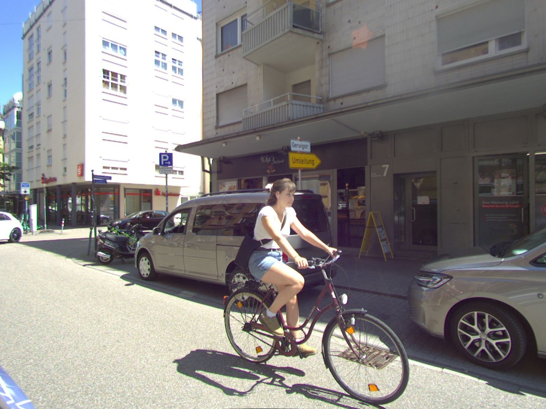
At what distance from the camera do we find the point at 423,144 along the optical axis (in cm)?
877

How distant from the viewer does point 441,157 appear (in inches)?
332

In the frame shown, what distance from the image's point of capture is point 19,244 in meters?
14.6

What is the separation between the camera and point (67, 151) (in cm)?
2504

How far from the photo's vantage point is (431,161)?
865 centimetres

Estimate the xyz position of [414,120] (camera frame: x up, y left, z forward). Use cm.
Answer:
(203, -351, 855)

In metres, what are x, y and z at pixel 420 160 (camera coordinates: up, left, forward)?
(1.09, -3.79, 8.81)

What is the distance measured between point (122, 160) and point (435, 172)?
21.6 m

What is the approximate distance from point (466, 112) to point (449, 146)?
0.84m

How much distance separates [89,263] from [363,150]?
8355 millimetres

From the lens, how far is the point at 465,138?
8.15 metres

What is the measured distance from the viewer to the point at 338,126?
911cm

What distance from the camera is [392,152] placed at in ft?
30.4

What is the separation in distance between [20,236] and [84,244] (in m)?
3.27

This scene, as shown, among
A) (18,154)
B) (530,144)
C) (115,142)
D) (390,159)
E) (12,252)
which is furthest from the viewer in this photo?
(18,154)

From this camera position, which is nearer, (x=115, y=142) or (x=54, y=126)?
(x=115, y=142)

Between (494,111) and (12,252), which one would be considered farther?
(12,252)

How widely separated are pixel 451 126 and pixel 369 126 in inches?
75.8

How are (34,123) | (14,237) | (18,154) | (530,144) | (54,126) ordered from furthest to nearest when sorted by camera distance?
(18,154), (34,123), (54,126), (14,237), (530,144)

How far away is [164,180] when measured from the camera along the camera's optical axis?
26.8 metres

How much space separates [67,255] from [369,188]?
12.2m

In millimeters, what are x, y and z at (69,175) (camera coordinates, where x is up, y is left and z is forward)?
(2086, 14929, 24605)
